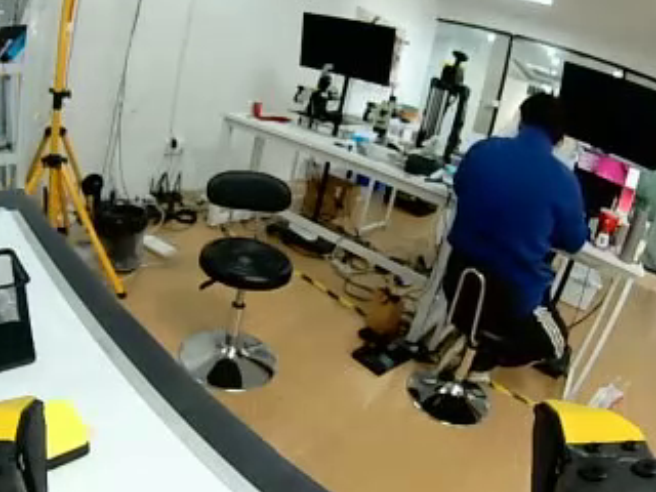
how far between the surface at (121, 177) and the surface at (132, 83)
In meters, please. 0.65 metres
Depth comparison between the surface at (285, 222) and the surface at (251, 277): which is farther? The surface at (285, 222)
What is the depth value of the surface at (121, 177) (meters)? 2.67 metres
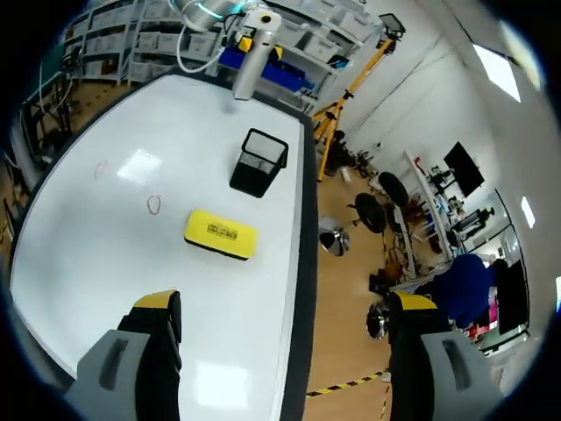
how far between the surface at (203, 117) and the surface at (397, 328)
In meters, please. 0.54 metres
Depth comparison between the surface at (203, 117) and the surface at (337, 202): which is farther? The surface at (337, 202)
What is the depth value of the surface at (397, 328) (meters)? 0.07 metres
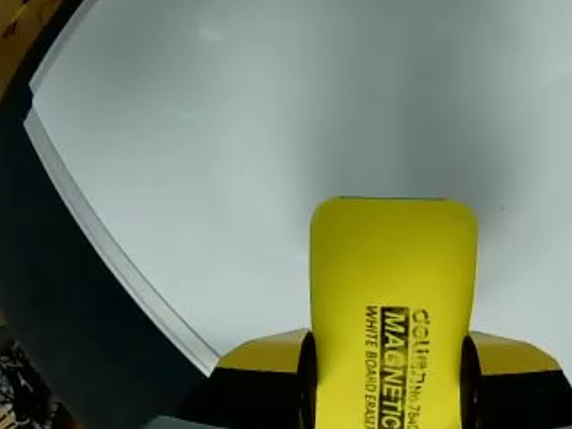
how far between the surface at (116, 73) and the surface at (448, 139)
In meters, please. 0.21 metres
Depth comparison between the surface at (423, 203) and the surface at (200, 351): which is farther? The surface at (200, 351)
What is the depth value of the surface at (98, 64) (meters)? 0.22 metres
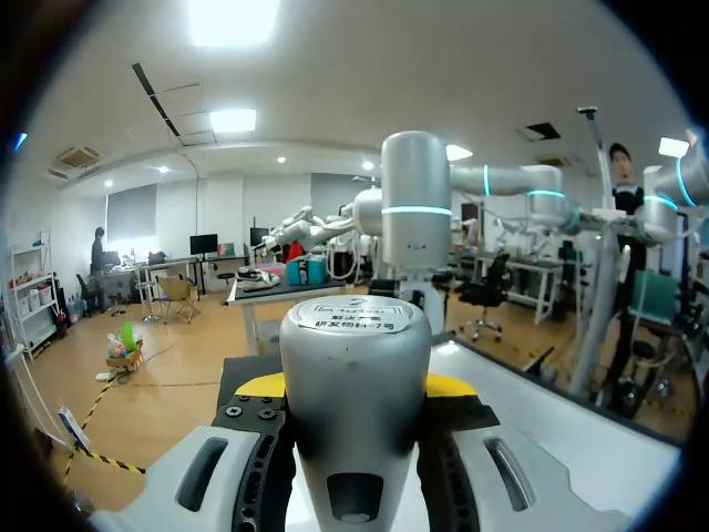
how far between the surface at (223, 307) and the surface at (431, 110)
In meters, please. 4.16 metres
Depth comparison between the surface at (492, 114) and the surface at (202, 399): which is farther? The surface at (492, 114)
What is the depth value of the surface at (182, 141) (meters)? 2.28 metres
